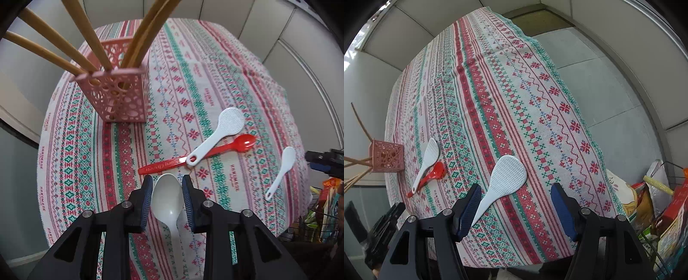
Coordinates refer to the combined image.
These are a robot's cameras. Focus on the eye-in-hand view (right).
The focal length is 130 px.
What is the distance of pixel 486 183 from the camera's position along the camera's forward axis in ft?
0.60

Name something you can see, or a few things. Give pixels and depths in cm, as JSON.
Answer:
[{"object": "white paddle", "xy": [504, 178], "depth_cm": 17.3}]

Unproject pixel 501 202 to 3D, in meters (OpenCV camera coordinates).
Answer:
(-0.022, 0.071, 0.175)

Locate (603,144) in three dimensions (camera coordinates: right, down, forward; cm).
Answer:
(32.5, -2.8, 42.2)

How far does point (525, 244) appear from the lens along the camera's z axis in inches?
6.21

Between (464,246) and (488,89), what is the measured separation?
27.9 cm

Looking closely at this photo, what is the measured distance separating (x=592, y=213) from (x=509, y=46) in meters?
0.28

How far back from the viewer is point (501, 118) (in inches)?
7.30

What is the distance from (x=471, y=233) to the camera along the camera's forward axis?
0.600 feet

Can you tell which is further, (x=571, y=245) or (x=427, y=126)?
(x=427, y=126)

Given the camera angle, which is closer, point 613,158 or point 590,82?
point 613,158

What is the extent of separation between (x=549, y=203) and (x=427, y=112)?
11.79 inches

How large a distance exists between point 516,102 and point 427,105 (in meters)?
0.22

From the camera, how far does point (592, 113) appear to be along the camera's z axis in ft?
1.45

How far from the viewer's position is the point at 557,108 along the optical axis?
16.2cm

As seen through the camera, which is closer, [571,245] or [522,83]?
[571,245]

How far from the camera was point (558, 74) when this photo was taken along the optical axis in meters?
0.18

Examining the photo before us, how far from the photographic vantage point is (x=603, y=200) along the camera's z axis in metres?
0.14
